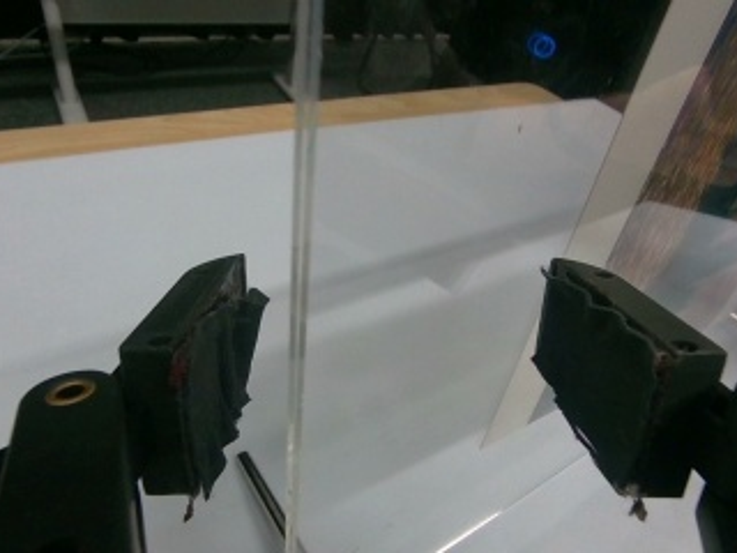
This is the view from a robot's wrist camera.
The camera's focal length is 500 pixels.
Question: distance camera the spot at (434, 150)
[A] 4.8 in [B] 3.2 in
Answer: [B] 3.2 in

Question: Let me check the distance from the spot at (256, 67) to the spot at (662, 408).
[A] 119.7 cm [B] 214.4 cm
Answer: [B] 214.4 cm

